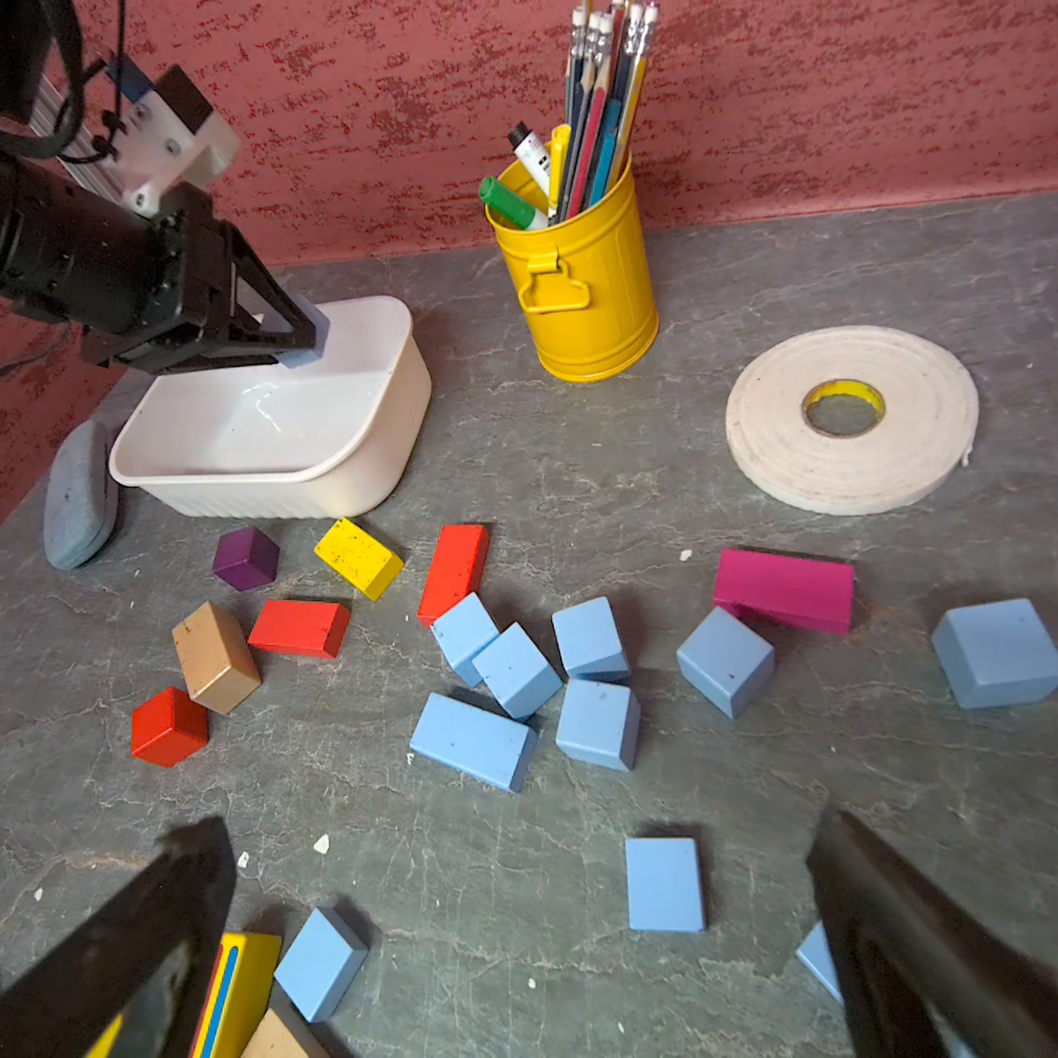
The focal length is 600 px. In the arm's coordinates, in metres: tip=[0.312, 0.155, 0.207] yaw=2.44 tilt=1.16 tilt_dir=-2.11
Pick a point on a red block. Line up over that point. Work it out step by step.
Red block: at (453, 569)
Spot straight below the gripper: (683, 956)
Error right in the image ≈ -0.102 m
Error up in the image ≈ 0.180 m
Image right, in the arm's axes = (cos(yaw), sin(yaw)) = (cos(2.44), sin(2.44)) = (-0.764, 0.645)
Image up, in the arm's axes = (-sin(yaw), cos(yaw)) = (-0.645, -0.764)
Move = error right * image right + error up * image up = -0.102 * (-0.764, 0.645) + 0.180 * (-0.645, -0.764) = (-0.038, -0.203) m
Target = tip + move = (0.312, 0.155) + (-0.038, -0.203) = (0.274, -0.048) m
Distance to move = sqrt((-0.038)^2 + (-0.203)^2) = 0.207 m
Lined up to begin with (within 0.02 m)? 0.207 >= 0.02, so no
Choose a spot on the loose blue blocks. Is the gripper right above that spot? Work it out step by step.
Loose blue blocks: at (517, 674)
Spot straight below the gripper: (683, 956)
Error right in the image ≈ -0.058 m
Error up in the image ≈ 0.106 m
Image right, in the arm's axes = (cos(yaw), sin(yaw)) = (cos(2.44), sin(2.44)) = (-0.764, 0.645)
Image up, in the arm's axes = (-sin(yaw), cos(yaw)) = (-0.645, -0.764)
Move = error right * image right + error up * image up = -0.058 * (-0.764, 0.645) + 0.106 * (-0.645, -0.764) = (-0.024, -0.118) m
Target = tip + move = (0.312, 0.155) + (-0.024, -0.118) = (0.288, 0.037) m
Distance to move = sqrt((-0.024)^2 + (-0.118)^2) = 0.120 m
Lined up (within 0.02 m)? 0.120 >= 0.02, so no
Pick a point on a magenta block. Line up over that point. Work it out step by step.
Magenta block: at (782, 592)
Spot straight below the gripper: (683, 956)
Error right in the image ≈ 0.071 m
Error up in the image ≈ 0.133 m
Image right, in the arm's axes = (cos(yaw), sin(yaw)) = (cos(2.44), sin(2.44)) = (-0.764, 0.645)
Image up, in the arm's axes = (-sin(yaw), cos(yaw)) = (-0.645, -0.764)
Move = error right * image right + error up * image up = 0.071 * (-0.764, 0.645) + 0.133 * (-0.645, -0.764) = (-0.140, -0.056) m
Target = tip + move = (0.312, 0.155) + (-0.140, -0.056) = (0.172, 0.099) m
Distance to move = sqrt((-0.140)^2 + (-0.056)^2) = 0.151 m
Lined up to begin with (within 0.02 m)? 0.151 >= 0.02, so no
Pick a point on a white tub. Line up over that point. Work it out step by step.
White tub: at (283, 495)
Spot straight below the gripper: (683, 956)
Error right in the image ≈ -0.217 m
Error up in the image ≈ 0.238 m
Image right, in the arm's axes = (cos(yaw), sin(yaw)) = (cos(2.44), sin(2.44)) = (-0.764, 0.645)
Image up, in the arm's axes = (-sin(yaw), cos(yaw)) = (-0.645, -0.764)
Move = error right * image right + error up * image up = -0.217 * (-0.764, 0.645) + 0.238 * (-0.645, -0.764) = (0.012, -0.322) m
Target = tip + move = (0.312, 0.155) + (0.012, -0.322) = (0.324, -0.167) m
Distance to move = sqrt(0.012^2 + (-0.322)^2) = 0.322 m
Lined up to begin with (within 0.02 m)? 0.322 >= 0.02, so no
